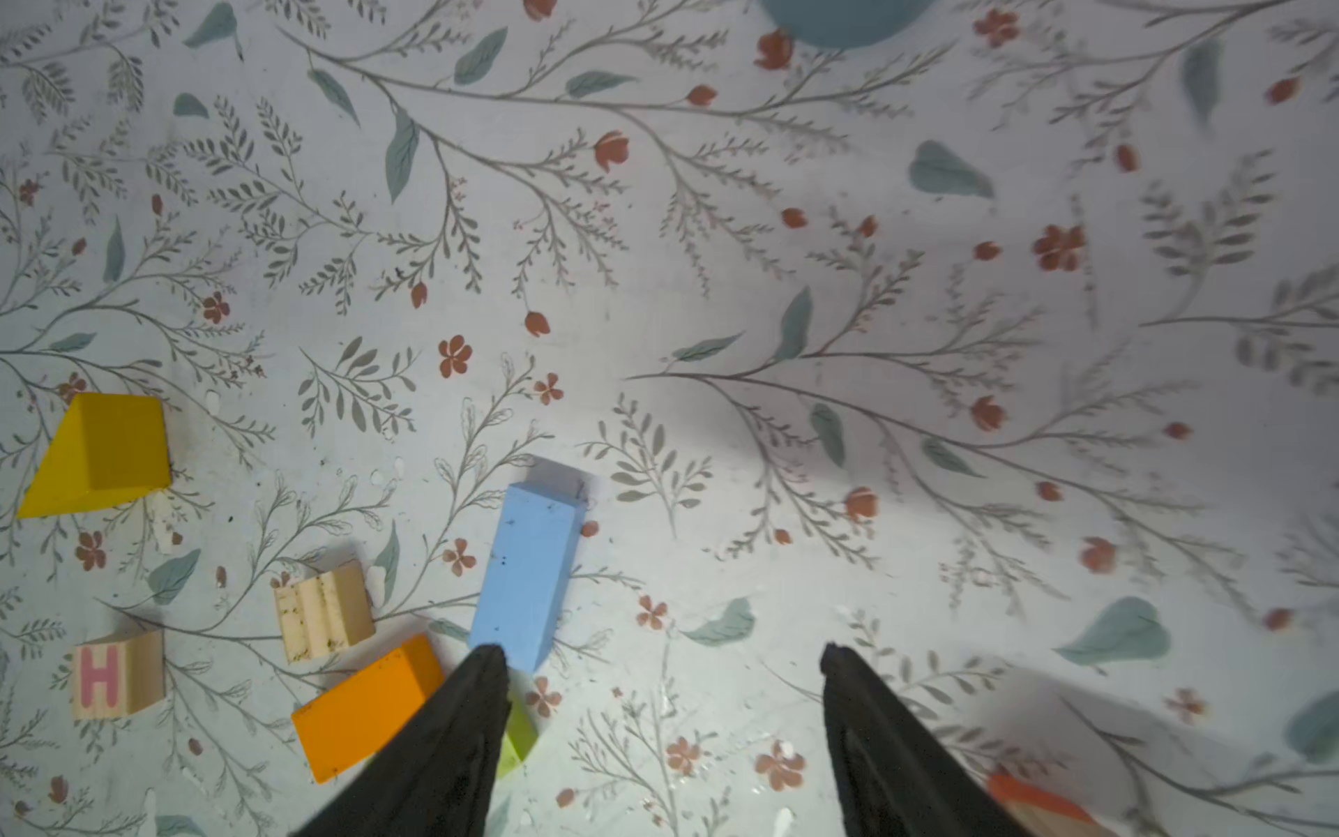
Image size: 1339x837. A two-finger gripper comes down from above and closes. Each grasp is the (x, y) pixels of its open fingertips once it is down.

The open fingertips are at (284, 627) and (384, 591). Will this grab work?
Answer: Yes

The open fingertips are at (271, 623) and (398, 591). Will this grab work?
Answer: Yes

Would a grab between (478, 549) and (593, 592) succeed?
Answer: Yes

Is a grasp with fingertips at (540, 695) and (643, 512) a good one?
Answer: No

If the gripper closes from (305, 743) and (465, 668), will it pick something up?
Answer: Yes

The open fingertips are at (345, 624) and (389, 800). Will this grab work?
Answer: No

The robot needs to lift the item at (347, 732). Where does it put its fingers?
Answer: [[386, 591], [430, 771]]

